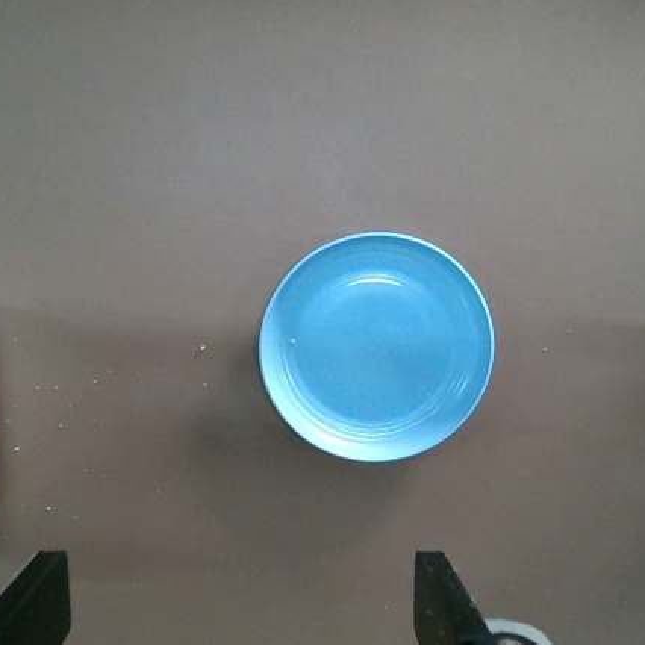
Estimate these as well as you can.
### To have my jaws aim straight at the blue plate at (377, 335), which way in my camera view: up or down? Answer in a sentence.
In image space, the end effector points at the blue plate at (377, 335) after moving up.

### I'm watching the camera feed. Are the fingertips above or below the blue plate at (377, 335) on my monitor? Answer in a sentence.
In the image, the fingertips are below the blue plate at (377, 335).

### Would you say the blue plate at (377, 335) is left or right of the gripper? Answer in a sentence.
In the photo, the blue plate at (377, 335) is found to the right of the gripper.

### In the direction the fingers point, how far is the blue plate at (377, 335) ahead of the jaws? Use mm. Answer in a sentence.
Measured along the approach axis, the fingertips are short of the blue plate at (377, 335) by 353 millimeters.

